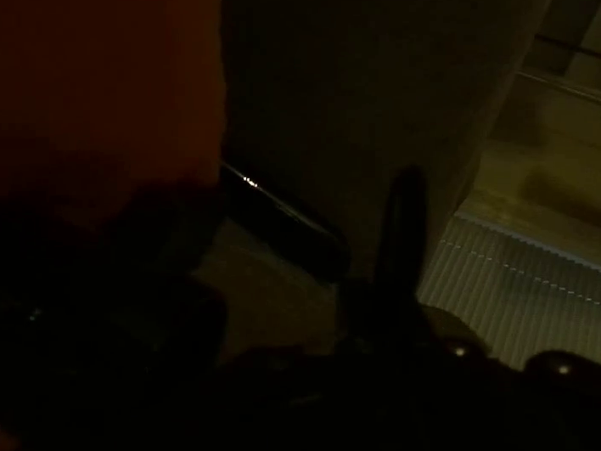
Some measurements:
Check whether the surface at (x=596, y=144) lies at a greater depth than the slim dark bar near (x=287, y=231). Yes.
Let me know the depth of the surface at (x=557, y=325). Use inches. About 49.9 in from the camera.
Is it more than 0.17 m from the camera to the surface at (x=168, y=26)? Yes.
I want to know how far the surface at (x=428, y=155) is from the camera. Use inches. Its depth is about 20.2 in.
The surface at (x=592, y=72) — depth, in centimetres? It's 175.5 cm away.
